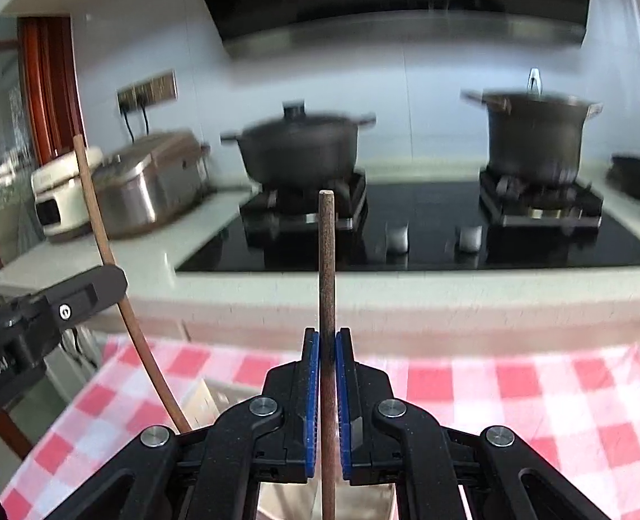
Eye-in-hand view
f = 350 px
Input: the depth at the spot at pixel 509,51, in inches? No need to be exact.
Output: approx. 26 inches
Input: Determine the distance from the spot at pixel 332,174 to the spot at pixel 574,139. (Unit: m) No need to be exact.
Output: approx. 0.44 metres
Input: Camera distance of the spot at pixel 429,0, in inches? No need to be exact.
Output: approx. 22 inches
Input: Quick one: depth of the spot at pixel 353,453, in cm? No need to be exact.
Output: approx. 7 centimetres
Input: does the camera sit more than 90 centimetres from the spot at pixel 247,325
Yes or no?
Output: no
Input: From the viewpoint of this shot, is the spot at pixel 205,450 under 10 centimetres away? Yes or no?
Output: yes
